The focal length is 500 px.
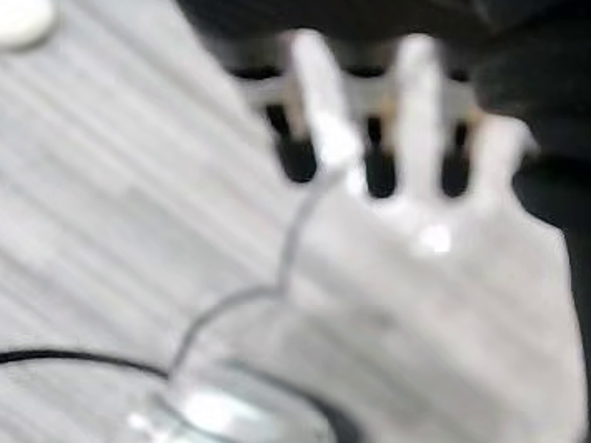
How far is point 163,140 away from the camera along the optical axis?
62.8 cm

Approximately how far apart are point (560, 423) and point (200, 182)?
1.758 ft

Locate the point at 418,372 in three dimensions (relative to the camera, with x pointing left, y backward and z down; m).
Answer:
(-0.147, -0.580, 0.181)

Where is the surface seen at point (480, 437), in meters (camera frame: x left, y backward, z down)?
(-0.223, -0.563, 0.263)

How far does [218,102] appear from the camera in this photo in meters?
0.655

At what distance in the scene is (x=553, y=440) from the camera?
1.868 feet

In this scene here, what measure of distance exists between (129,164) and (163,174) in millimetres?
35

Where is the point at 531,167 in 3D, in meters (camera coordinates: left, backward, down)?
(-0.036, -0.074, -0.009)

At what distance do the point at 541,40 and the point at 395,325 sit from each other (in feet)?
1.840

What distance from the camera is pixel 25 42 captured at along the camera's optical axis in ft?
2.071

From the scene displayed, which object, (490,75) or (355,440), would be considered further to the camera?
(355,440)

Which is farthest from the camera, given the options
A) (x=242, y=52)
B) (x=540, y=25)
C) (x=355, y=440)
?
(x=355, y=440)

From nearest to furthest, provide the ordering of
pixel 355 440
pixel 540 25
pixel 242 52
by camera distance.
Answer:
1. pixel 540 25
2. pixel 242 52
3. pixel 355 440

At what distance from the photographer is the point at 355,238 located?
62.4 centimetres

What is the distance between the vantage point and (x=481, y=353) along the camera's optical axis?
1.952 ft

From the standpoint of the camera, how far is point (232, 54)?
11.8 cm

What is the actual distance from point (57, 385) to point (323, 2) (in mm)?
532

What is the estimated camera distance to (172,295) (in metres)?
0.577

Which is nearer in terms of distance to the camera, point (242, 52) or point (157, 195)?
point (242, 52)

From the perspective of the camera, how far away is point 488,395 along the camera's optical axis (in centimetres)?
58.0

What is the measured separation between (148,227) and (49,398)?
0.640 feet

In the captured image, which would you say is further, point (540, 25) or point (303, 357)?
point (303, 357)

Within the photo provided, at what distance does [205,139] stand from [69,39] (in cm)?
17.0
